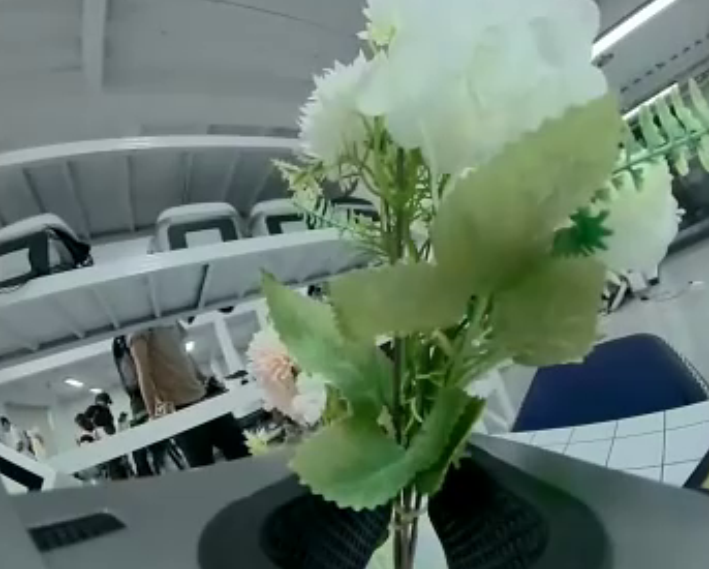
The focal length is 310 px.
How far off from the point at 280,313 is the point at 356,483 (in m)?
0.05

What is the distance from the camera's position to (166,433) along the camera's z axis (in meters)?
0.71

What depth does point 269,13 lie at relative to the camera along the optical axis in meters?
1.49

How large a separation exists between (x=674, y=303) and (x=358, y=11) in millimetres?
4454

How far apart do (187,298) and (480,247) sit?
138.6 cm

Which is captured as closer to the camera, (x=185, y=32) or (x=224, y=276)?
(x=224, y=276)

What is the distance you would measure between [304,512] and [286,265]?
1280mm

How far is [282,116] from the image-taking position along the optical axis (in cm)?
214.9

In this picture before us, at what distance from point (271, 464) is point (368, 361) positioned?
0.128 feet

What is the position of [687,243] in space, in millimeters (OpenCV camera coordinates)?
(5085, -615, 3142)

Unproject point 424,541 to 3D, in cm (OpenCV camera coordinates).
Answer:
(7.8, 33.6, 33.4)

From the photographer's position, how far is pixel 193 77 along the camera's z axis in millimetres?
1650

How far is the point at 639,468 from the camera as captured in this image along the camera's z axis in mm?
232

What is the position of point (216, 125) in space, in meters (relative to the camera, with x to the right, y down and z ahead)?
(-0.956, -1.046, 1.916)

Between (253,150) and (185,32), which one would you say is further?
(185,32)

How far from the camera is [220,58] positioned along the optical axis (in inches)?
65.55

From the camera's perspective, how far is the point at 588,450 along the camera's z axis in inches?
12.71

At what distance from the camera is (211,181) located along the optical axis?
4.157 feet

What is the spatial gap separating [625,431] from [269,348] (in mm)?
455

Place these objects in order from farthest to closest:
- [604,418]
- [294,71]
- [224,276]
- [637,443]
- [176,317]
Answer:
[294,71] → [176,317] → [224,276] → [604,418] → [637,443]

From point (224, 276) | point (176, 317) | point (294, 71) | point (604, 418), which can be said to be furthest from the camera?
point (294, 71)

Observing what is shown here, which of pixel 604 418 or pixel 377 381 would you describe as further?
pixel 604 418

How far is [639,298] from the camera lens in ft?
10.09
